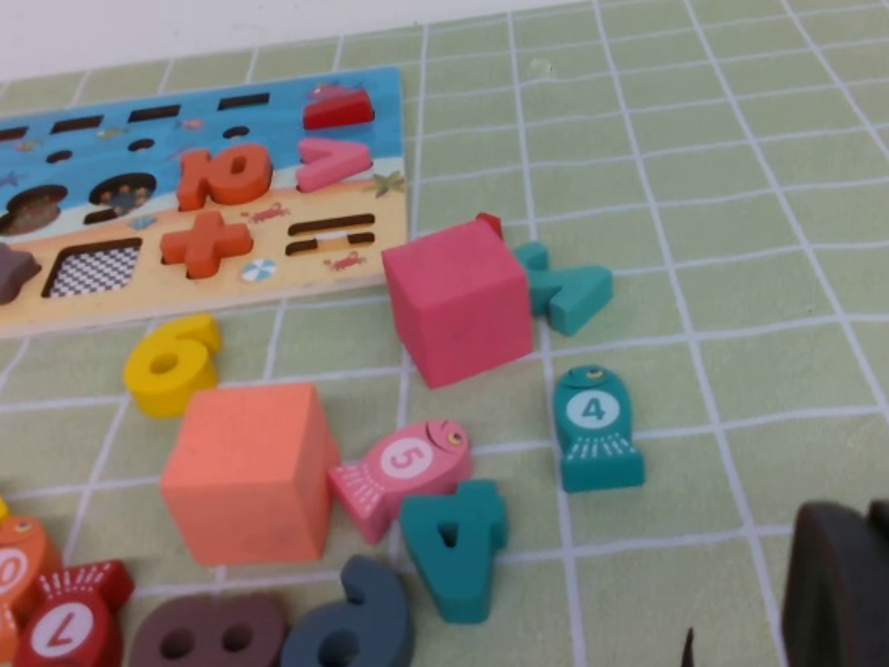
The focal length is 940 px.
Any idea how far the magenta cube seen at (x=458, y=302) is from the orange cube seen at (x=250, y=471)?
8.3 centimeters.

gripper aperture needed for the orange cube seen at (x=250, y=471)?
4.7 centimeters.

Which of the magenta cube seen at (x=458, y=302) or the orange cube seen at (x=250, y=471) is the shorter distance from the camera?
The orange cube.

